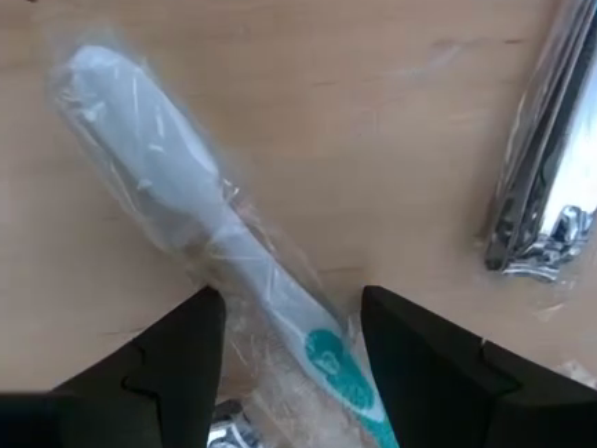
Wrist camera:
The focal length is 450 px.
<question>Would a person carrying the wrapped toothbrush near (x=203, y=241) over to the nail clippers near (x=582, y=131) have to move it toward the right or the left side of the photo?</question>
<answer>right</answer>
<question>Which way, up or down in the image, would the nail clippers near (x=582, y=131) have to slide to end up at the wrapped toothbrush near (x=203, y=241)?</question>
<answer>down</answer>
